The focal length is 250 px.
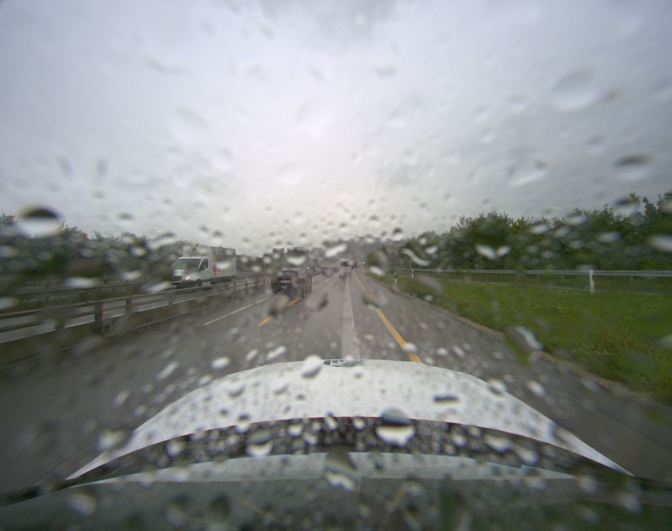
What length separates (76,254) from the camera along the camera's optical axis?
1443 inches

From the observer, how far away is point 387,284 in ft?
64.5

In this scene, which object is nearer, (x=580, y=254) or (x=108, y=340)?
(x=108, y=340)

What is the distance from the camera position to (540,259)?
24.3 m

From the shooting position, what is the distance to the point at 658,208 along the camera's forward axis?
16.6 meters

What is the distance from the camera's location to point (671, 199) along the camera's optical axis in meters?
16.0

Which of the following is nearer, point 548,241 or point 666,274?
point 666,274

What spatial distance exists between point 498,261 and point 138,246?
5910 cm

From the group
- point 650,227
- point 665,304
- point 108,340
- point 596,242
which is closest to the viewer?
point 108,340

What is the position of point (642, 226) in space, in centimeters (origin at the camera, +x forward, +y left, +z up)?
(1755, -2110, 255)

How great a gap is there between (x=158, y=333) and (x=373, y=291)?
10189mm

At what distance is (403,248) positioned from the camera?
203 ft

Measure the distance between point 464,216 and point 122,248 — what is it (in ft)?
197

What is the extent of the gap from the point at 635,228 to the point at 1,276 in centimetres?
5935

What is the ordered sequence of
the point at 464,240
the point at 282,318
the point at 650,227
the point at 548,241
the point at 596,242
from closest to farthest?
the point at 282,318
the point at 650,227
the point at 596,242
the point at 548,241
the point at 464,240

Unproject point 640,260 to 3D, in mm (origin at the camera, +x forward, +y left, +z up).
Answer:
(17031, -20327, 243)

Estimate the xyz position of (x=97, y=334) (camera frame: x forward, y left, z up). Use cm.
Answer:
(505, 488, -139)

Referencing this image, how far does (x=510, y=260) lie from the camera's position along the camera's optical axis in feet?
94.4

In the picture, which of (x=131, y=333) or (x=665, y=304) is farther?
(x=665, y=304)

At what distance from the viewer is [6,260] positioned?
2858cm

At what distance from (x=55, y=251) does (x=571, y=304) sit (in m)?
52.5

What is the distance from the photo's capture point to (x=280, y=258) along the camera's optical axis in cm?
1279

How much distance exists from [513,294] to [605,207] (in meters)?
16.8
